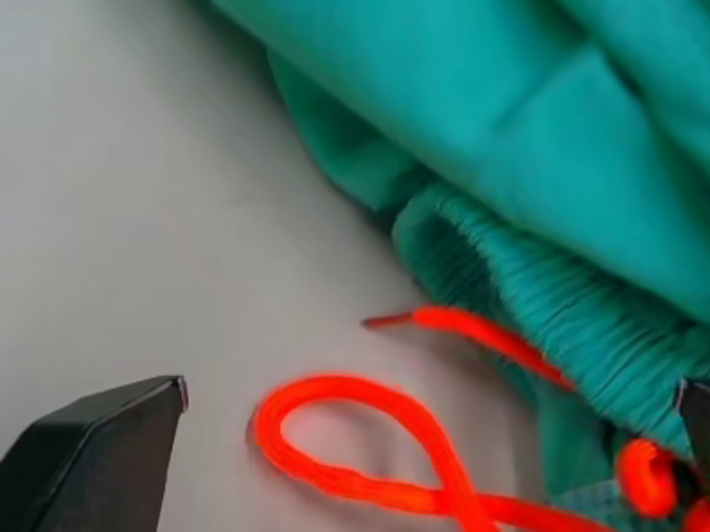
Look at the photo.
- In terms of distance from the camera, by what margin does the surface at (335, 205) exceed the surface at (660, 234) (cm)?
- 5 cm.
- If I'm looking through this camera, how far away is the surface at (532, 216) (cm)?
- 12 cm.
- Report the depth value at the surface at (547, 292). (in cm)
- 13 cm.
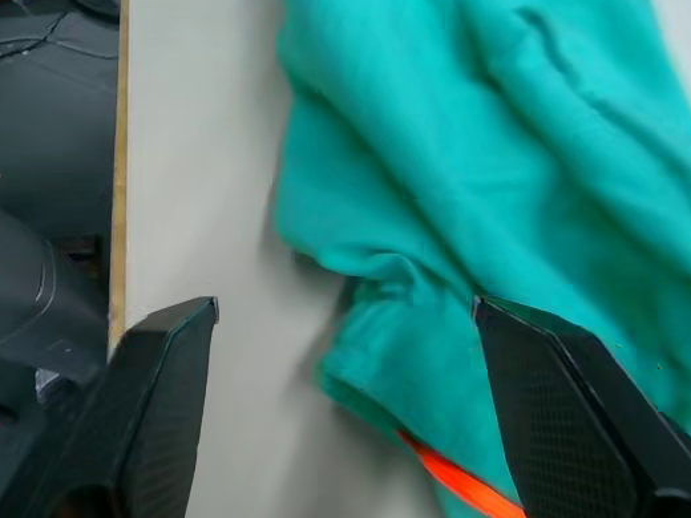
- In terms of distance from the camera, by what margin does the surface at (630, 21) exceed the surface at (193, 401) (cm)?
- 14 cm.
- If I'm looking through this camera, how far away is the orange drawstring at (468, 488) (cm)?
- 13 cm.
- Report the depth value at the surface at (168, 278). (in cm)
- 17 cm.
